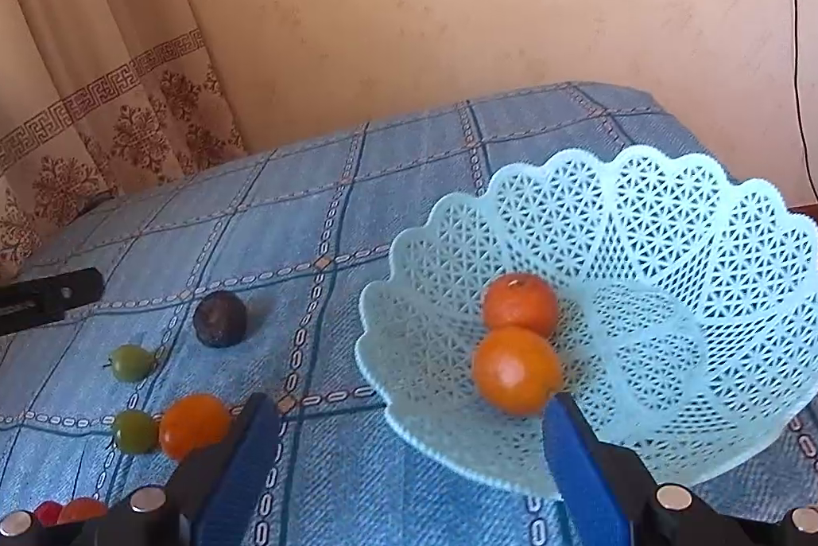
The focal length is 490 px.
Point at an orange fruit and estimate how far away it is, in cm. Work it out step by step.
Location: (515, 365)
Edges: (488, 401), (544, 338)
Size in pixels = √((544 - 488)² + (401 - 338)²) = 84 px
True size ≈ 3.7 cm
Depth = focal length × true size / size in pixels = 490 × 3.7 / 84 = 21.6 cm
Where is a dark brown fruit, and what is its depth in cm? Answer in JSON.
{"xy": [219, 318], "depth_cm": 31.5}
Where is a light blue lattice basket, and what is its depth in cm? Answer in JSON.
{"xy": [700, 311], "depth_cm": 22.2}
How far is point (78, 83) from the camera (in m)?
0.68
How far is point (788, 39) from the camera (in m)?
0.88
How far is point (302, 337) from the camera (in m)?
0.30
